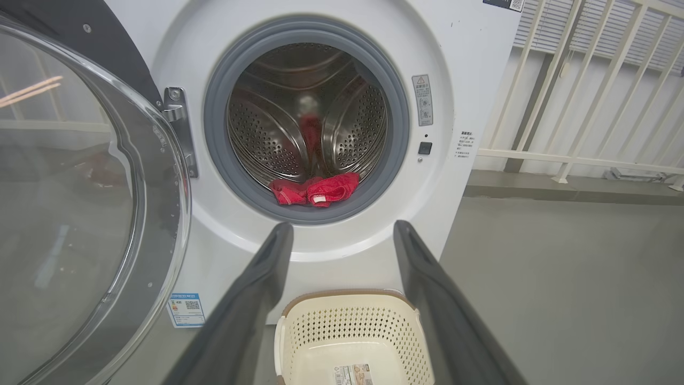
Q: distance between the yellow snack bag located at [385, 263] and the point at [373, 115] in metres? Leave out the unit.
no yellow snack bag visible
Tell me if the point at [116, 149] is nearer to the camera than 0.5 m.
yes
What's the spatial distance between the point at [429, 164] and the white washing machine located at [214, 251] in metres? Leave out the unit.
0.452
